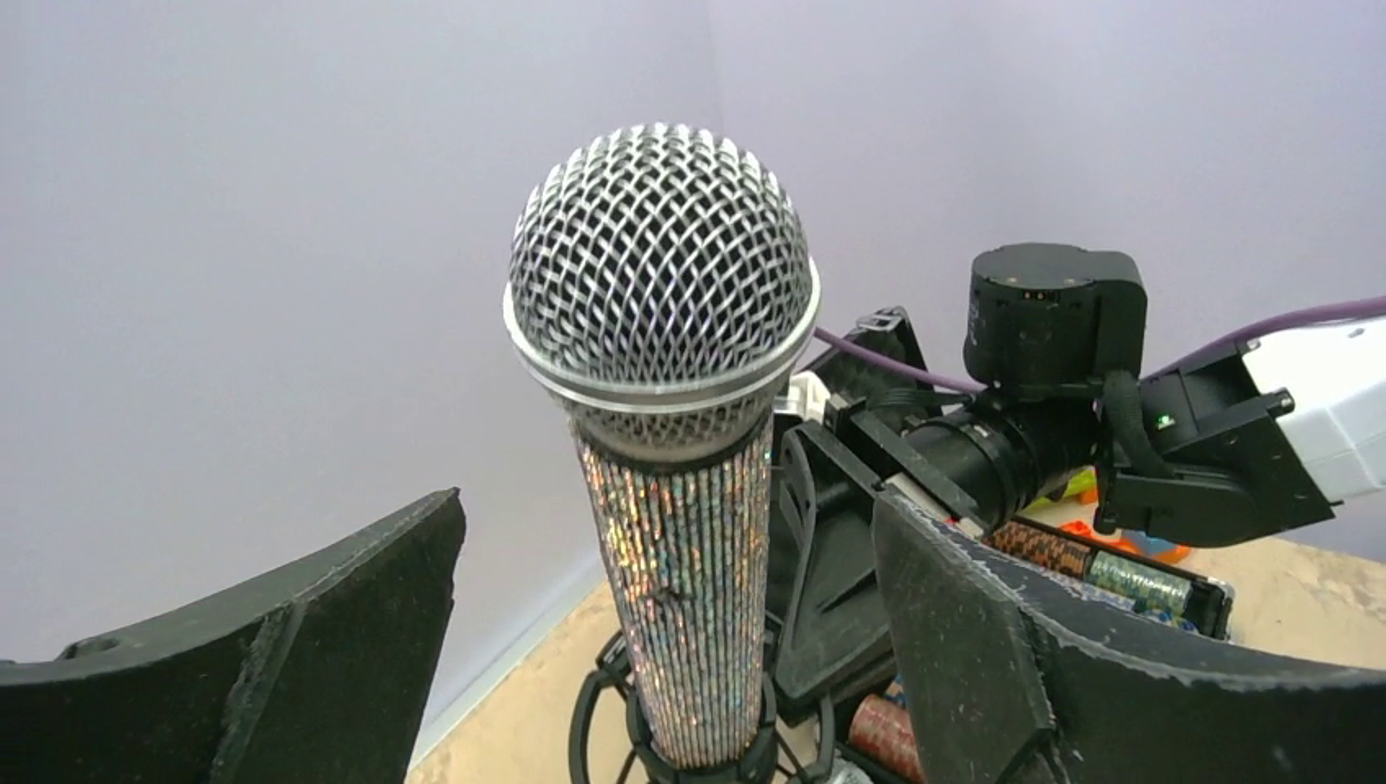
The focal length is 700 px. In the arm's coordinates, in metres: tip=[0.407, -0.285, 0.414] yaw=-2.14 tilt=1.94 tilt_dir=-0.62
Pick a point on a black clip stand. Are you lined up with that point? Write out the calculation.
Black clip stand: pixel (767, 750)
Going straight down, the gripper lands at: (666, 513)
Gap right in the picture ≈ 0.012 m
Gap up in the picture ≈ 0.039 m (as if seen from straight overhead; perspective puts the point's pixel below the landing spot)
Picture right, in the arm's axes = (cos(yaw), sin(yaw)) = (cos(-2.14), sin(-2.14)) = (-0.539, -0.842)
Picture up, in the arm's axes = (-sin(yaw), cos(yaw)) = (0.842, -0.539)
Move = gap right × picture right + gap up × picture up = 0.012 × (-0.539, -0.842) + 0.039 × (0.842, -0.539) = (0.026, -0.031) m
Target = tip + move = (0.407, -0.285) + (0.026, -0.031) = (0.433, -0.316) m
Length of the move = √(0.026² + (-0.031)²) = 0.040 m
Lined up (within 0.02 m)? 0.040 ≥ 0.02, so no
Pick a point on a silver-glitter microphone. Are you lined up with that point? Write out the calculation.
Silver-glitter microphone: pixel (661, 293)
Going straight down, the gripper lands at: (666, 513)
Gap right in the picture ≈ 0.009 m
Gap up in the picture ≈ -0.013 m (as if seen from straight overhead; perspective puts the point's pixel above the landing spot)
Picture right, in the arm's axes = (cos(yaw), sin(yaw)) = (cos(-2.14), sin(-2.14)) = (-0.539, -0.842)
Picture up, in the arm's axes = (-sin(yaw), cos(yaw)) = (0.842, -0.539)
Move = gap right × picture right + gap up × picture up = 0.009 × (-0.539, -0.842) + (-0.013) × (0.842, -0.539) = (-0.016, -0.001) m
Target = tip + move = (0.407, -0.285) + (-0.016, -0.001) = (0.391, -0.286) m
Length of the move = √((-0.016)² + (-0.001)²) = 0.016 m
Lined up (within 0.02 m)? 0.016 < 0.02, so yes
